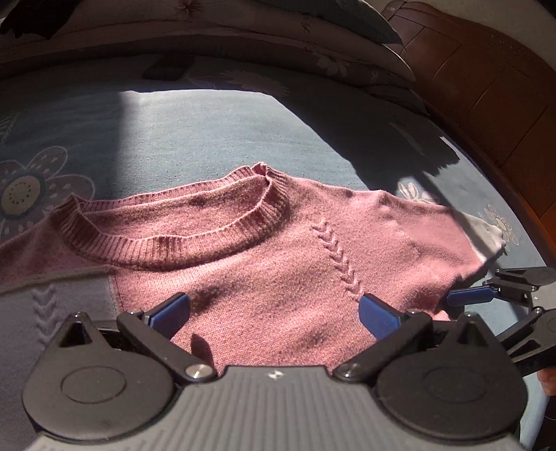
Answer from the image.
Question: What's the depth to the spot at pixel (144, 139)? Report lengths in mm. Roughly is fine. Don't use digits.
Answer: two hundred sixty-three millimetres

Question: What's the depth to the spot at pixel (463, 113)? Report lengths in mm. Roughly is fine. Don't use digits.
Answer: eight hundred eighteen millimetres

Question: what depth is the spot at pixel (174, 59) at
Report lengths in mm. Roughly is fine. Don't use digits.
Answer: four hundred sixty-two millimetres

